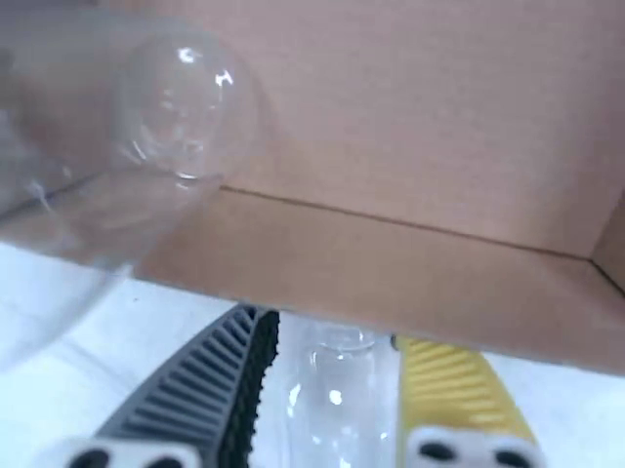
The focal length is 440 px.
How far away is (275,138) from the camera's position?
0.403 feet

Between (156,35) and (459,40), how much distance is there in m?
0.077

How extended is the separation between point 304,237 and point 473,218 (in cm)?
4.9

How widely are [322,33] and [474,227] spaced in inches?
2.62

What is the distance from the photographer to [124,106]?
123 millimetres

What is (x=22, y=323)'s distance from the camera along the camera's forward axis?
16.2cm

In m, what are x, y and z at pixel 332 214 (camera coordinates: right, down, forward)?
(0.006, -0.007, 0.127)

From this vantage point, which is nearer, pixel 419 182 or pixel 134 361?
pixel 419 182

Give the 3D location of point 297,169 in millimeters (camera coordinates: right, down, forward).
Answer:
(-4, -19, 125)

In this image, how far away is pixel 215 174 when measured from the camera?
128mm

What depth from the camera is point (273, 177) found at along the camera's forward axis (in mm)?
127

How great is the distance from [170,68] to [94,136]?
0.029 meters

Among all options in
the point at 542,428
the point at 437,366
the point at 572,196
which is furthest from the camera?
the point at 542,428

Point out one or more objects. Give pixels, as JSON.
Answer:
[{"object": "clear bottle", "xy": [337, 415]}]

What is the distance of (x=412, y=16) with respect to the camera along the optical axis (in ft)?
0.356

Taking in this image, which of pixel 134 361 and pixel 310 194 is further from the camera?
pixel 134 361

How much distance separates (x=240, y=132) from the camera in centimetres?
12.3

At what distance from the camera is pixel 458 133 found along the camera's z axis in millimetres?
117
